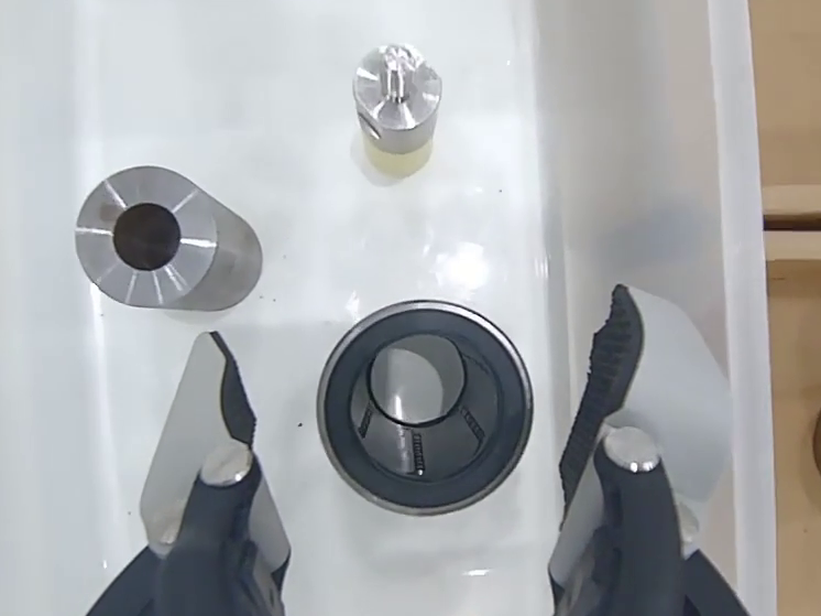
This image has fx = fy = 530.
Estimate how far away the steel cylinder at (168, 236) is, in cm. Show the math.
True size: about 3.7 cm
Edges: (165, 308), (172, 171)
Apparent size = sqrt((172 - 165)^2 + (308 - 171)^2) = 137 px
Depth = focal length * true size / apparent size = 530 * 3.7 / 137 = 14.3 cm
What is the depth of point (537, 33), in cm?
19.6
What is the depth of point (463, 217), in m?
0.197
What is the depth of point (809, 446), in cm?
20.7
